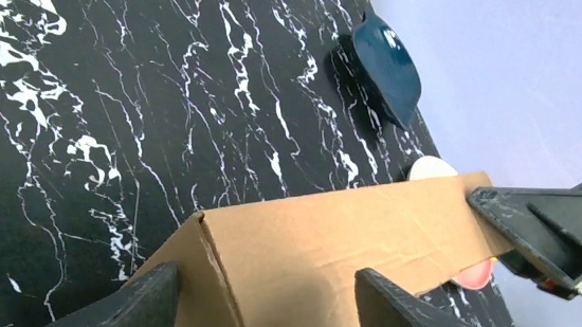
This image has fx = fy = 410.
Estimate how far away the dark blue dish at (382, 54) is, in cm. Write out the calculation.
Real size ≈ 16.0 cm
Edge pixels: (363, 20), (414, 113)
Size in pixels = √((414 − 363)² + (113 − 20)²) = 106 px
Distance from the camera = focal length × real size / size in pixels = 410 × 16.0 / 106 = 61.9 cm
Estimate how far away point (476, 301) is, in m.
0.603
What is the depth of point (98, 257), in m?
0.291
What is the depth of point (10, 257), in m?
0.257
